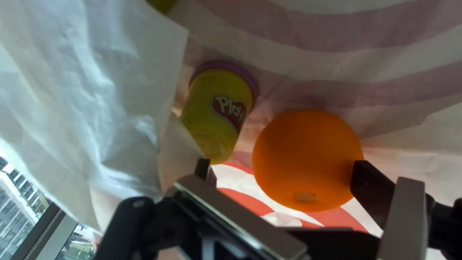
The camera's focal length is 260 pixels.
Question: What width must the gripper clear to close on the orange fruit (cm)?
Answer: 6.2 centimeters.

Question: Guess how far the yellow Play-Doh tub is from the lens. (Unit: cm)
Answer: 15.4 centimeters.

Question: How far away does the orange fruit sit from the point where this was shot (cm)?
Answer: 15.7 centimeters.

